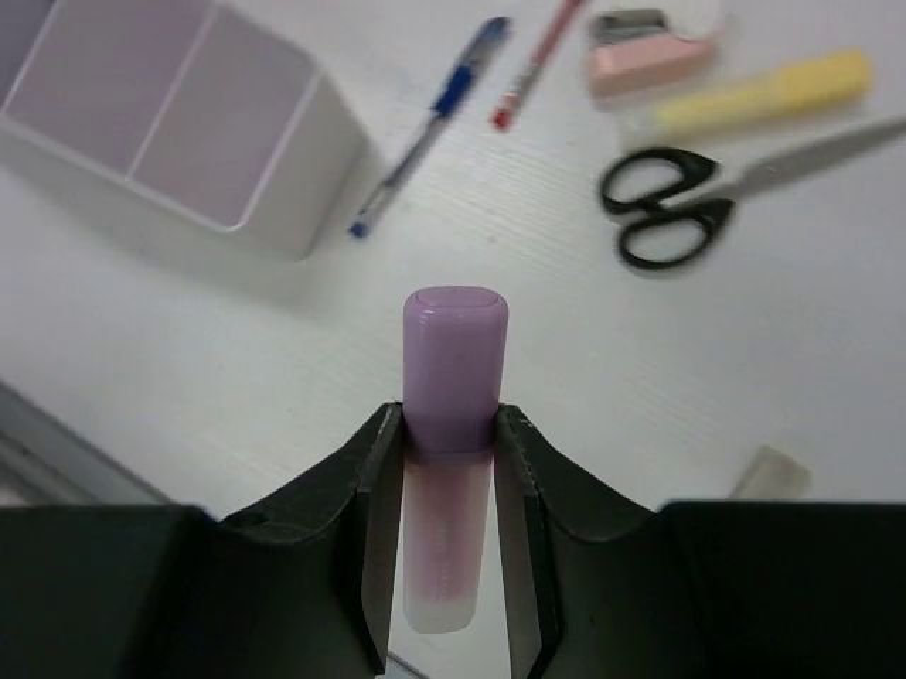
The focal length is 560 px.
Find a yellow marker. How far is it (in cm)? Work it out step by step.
Position in the image: (835, 78)
Edge pixels: (740, 82), (752, 122)
Apparent size = sqrt((752 - 740)^2 + (122 - 82)^2) = 42 px
Real size: about 2.1 cm
Depth = focal length * real size / apparent size = 560 * 2.1 / 42 = 28.0 cm
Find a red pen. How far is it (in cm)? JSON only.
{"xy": [511, 102], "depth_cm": 30.8}
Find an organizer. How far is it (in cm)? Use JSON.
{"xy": [171, 98], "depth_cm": 24.5}
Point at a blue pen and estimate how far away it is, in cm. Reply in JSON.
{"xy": [491, 34], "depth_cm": 31.2}
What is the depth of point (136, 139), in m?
0.294
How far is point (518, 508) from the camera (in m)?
0.083
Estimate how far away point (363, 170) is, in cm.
32.2
